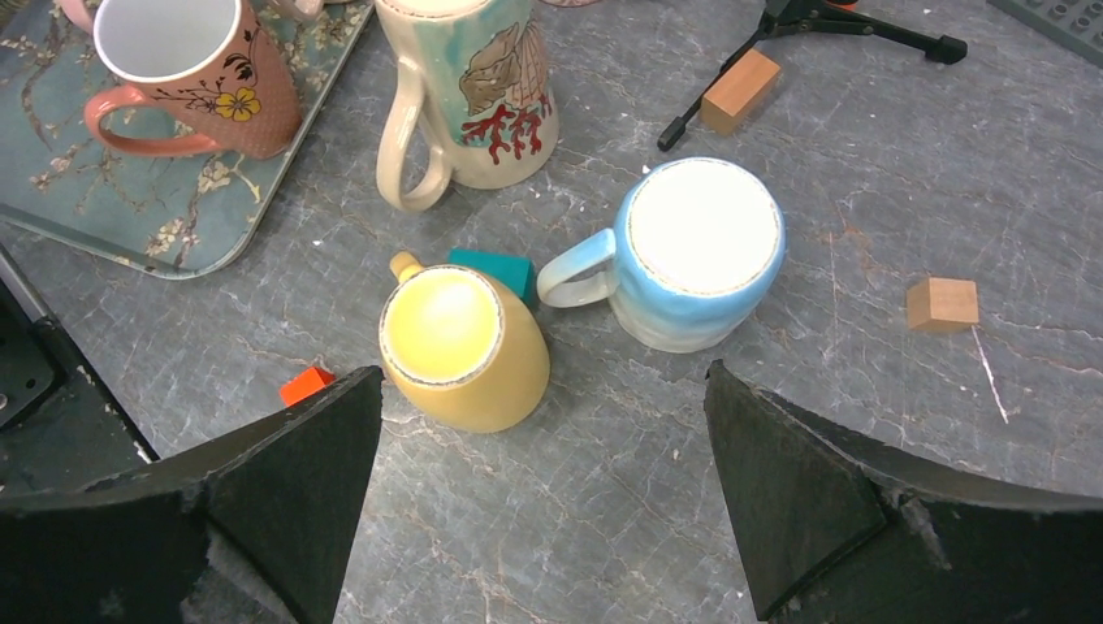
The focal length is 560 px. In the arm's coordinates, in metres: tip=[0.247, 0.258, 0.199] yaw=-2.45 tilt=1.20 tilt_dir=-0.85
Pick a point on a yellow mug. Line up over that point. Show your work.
Yellow mug: at (461, 338)
Going straight down, the gripper lands at: (568, 441)
Error right in the picture ~ -0.043 m
Error up in the picture ~ 0.034 m
Picture right, in the arm's axes = (cos(yaw), sin(yaw)) = (cos(-2.45), sin(-2.45)) = (-0.770, -0.638)
Picture up, in the arm's axes = (-sin(yaw), cos(yaw)) = (0.638, -0.770)
Move = error right * picture right + error up * picture up = -0.043 * (-0.770, -0.638) + 0.034 * (0.638, -0.770) = (0.055, 0.001) m
Goal = tip + move = (0.247, 0.258) + (0.055, 0.001) = (0.302, 0.259) m
Length of the move = sqrt(0.055**2 + 0.001**2) = 0.055 m
Lined up before moving (within 0.02 m)? 0.055 >= 0.02, so no
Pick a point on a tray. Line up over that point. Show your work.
Tray: at (163, 213)
Going straight down, the gripper lands at: (568, 441)
Error right in the picture ~ -0.281 m
Error up in the picture ~ 0.153 m
Picture right, in the arm's axes = (cos(yaw), sin(yaw)) = (cos(-2.45), sin(-2.45)) = (-0.770, -0.638)
Picture up, in the arm's axes = (-sin(yaw), cos(yaw)) = (0.638, -0.770)
Move = error right * picture right + error up * picture up = -0.281 * (-0.770, -0.638) + 0.153 * (0.638, -0.770) = (0.314, 0.061) m
Goal = tip + move = (0.247, 0.258) + (0.314, 0.061) = (0.561, 0.319) m
Length of the move = sqrt(0.314**2 + 0.061**2) = 0.320 m
Lined up before moving (within 0.02 m)? 0.320 >= 0.02, so no
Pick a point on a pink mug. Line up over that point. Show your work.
Pink mug: at (212, 78)
Going straight down, the gripper lands at: (568, 441)
Error right in the picture ~ -0.187 m
Error up in the picture ~ 0.182 m
Picture right, in the arm's axes = (cos(yaw), sin(yaw)) = (cos(-2.45), sin(-2.45)) = (-0.770, -0.638)
Picture up, in the arm's axes = (-sin(yaw), cos(yaw)) = (0.638, -0.770)
Move = error right * picture right + error up * picture up = -0.187 * (-0.770, -0.638) + 0.182 * (0.638, -0.770) = (0.260, -0.021) m
Goal = tip + move = (0.247, 0.258) + (0.260, -0.021) = (0.507, 0.237) m
Length of the move = sqrt(0.260**2 + (-0.021)**2) = 0.261 m
Lined up before moving (within 0.02 m)? 0.261 >= 0.02, so no
